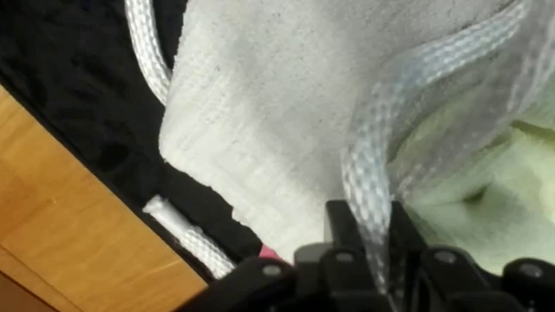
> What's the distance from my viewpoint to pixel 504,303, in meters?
0.101
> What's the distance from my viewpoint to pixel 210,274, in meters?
0.346
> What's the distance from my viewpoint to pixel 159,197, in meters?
0.316
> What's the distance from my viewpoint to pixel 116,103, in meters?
0.289
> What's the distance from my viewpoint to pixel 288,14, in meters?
0.193
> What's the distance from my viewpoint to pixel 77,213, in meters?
0.346
